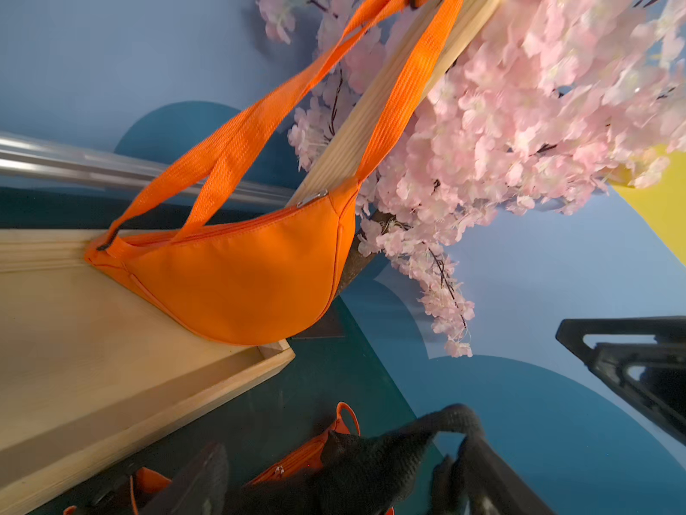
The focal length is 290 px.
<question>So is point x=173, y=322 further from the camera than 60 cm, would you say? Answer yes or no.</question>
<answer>No</answer>
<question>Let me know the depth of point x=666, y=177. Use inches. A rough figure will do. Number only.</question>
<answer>16</answer>
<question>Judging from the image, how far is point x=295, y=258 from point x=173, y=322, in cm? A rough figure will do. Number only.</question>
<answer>19</answer>
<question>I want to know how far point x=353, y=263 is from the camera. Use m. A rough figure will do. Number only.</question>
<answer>0.50</answer>
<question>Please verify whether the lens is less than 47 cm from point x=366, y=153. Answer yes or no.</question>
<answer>Yes</answer>
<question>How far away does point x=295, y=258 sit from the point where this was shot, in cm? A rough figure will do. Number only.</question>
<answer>32</answer>
